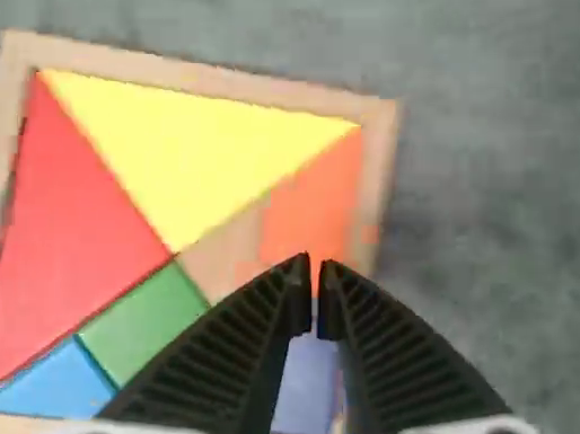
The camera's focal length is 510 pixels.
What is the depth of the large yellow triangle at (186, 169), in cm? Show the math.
True size ~ 4.8 cm
Edges: (173, 252), (199, 96)
Size in pixels = sqrt((199 - 173)**2 + (252 - 96)**2) = 158 px
Depth = focal length * true size / size in pixels = 510 * 4.8 / 158 = 15.5 cm
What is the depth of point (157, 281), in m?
0.153
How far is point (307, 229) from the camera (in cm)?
16.0
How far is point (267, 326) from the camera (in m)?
0.102
